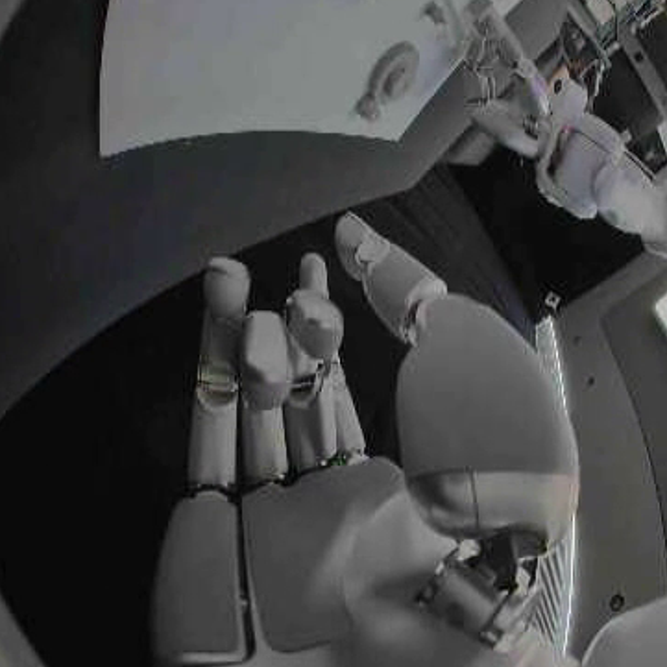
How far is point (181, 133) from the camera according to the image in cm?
12.1

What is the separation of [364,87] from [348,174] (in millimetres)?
171

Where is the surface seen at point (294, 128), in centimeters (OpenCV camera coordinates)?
(-3.8, -14.4, 19.2)

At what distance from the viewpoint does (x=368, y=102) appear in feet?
0.672

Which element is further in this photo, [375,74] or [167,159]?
[375,74]

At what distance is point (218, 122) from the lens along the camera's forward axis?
13.5 centimetres

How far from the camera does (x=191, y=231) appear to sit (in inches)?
8.36

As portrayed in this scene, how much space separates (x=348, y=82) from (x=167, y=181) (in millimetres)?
164

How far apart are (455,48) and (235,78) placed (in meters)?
0.282

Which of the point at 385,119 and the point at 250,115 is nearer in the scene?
the point at 250,115

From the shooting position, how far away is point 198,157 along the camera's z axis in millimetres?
153

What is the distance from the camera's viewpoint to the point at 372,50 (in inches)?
6.15

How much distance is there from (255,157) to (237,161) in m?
0.020

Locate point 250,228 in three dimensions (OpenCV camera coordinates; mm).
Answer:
(-105, -103, 293)

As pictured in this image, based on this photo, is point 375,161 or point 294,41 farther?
point 375,161

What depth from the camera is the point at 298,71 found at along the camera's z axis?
139 mm

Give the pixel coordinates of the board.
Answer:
[228,41]

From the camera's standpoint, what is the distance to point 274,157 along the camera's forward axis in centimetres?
21.6
